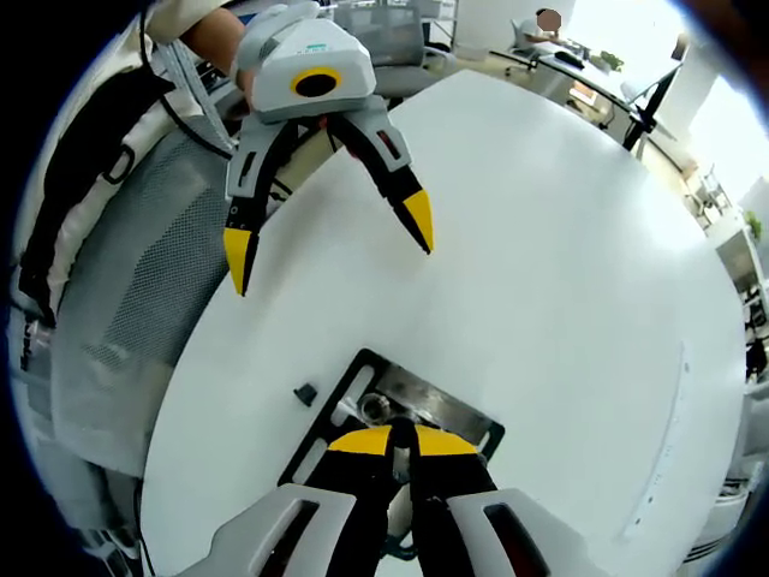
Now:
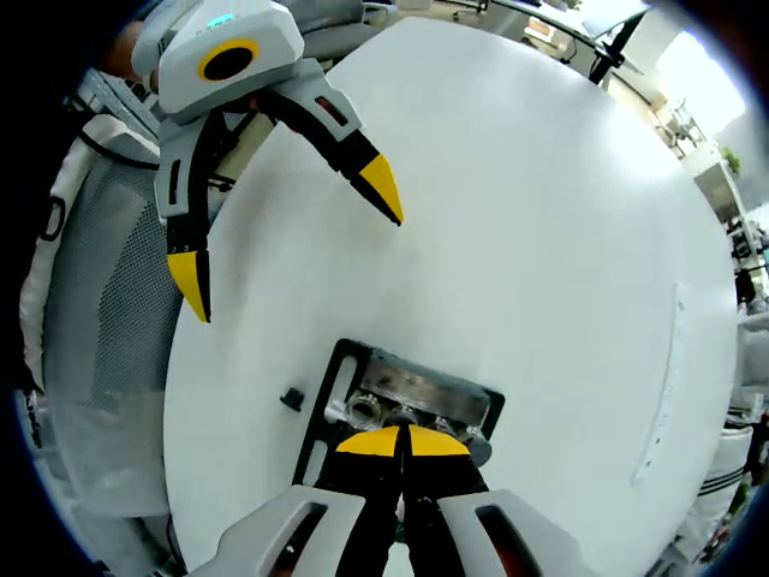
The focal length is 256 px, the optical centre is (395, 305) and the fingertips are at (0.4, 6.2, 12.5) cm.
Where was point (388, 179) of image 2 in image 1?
[426, 213]
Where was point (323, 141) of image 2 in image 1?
[378, 169]
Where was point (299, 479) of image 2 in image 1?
[289, 476]
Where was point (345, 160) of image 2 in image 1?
[392, 189]
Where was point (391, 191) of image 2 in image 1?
[427, 224]
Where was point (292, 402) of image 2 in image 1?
[305, 397]
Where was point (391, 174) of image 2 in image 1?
[429, 209]
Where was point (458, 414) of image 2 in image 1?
[461, 429]
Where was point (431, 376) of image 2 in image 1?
[441, 392]
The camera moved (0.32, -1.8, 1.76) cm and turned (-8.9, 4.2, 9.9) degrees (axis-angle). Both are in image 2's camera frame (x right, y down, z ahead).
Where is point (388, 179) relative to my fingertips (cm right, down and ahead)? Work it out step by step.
Same point in image 1: (426, 213)
Lens distortion: too large to triangulate
Depth by eye: about 15.3 cm
Right of the camera: about -0.4 cm
Down from the camera: about -8.2 cm
From the fingertips = (right, down, depth) - fingertips = (-0.4, -8.2, 15.3) - (0.4, 6.2, 12.5) = (-0.8, -14.4, 2.8) cm
Would closing now pinch that exact spot? no
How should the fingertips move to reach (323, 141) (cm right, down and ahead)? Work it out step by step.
Same point in image 1: (378, 169)
Lens distortion: too large to triangulate
Depth by eye: about 13.2 cm
Right of the camera: about -4.5 cm
Down from the camera: about -10.3 cm
From the fingertips = (right, down, depth) - fingertips = (-4.5, -10.3, 13.2) - (0.4, 6.2, 12.5) = (-4.9, -16.5, 0.7) cm
Would closing now pinch that exact spot? no
